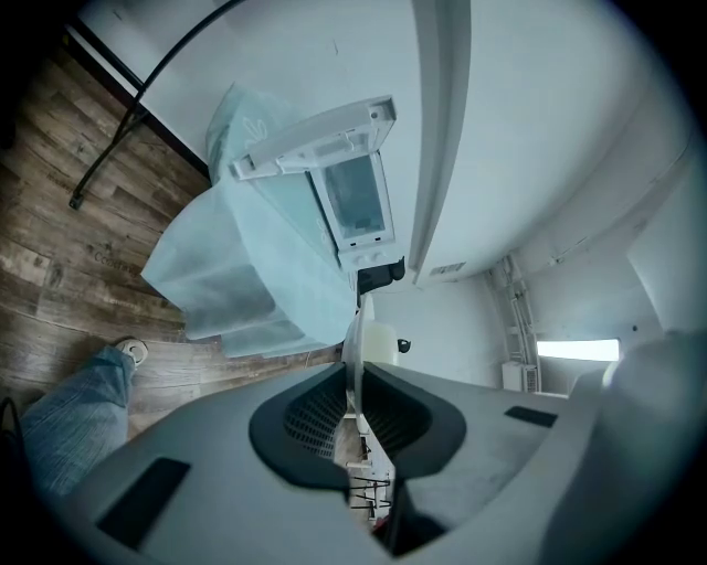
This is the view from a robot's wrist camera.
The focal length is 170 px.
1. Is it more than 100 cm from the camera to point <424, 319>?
yes
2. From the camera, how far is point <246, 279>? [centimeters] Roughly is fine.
26 cm
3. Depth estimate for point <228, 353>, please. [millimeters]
466 mm
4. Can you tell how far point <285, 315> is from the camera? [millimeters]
310 mm
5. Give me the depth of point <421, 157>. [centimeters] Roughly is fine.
83 cm
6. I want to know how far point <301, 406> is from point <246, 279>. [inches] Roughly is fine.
10 in
